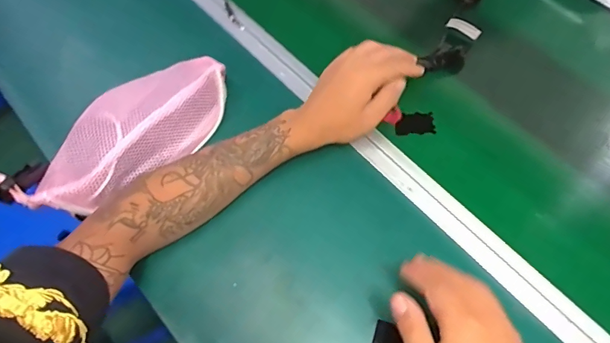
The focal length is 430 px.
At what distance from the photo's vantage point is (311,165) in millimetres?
520

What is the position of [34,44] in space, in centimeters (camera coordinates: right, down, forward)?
(-74.1, -34.9, 115.8)

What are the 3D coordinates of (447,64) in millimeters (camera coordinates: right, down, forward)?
(198, -150, 608)

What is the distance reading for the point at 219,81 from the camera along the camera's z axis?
0.548 metres

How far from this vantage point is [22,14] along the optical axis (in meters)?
1.075

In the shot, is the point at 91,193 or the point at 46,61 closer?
the point at 91,193

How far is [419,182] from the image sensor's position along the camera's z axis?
548 millimetres

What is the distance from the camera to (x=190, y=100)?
524 millimetres

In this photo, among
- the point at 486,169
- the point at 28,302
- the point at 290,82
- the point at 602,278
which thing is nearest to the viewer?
the point at 28,302

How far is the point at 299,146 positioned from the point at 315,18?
1.747ft

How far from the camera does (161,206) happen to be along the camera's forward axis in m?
0.434

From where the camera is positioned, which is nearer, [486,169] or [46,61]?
[486,169]

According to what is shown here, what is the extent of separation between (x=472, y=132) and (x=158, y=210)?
516mm

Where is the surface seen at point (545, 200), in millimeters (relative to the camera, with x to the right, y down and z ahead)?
(399, 48, 730)

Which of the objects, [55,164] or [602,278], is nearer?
[55,164]

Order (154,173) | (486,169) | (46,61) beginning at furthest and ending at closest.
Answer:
1. (46,61)
2. (486,169)
3. (154,173)

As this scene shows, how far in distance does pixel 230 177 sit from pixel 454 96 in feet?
1.337

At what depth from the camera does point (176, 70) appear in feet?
1.831

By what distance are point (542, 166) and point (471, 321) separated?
471 mm

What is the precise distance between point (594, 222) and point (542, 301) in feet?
1.866

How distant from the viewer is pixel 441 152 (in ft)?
2.374

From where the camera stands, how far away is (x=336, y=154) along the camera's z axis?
0.522 meters

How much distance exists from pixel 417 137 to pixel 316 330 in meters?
0.387
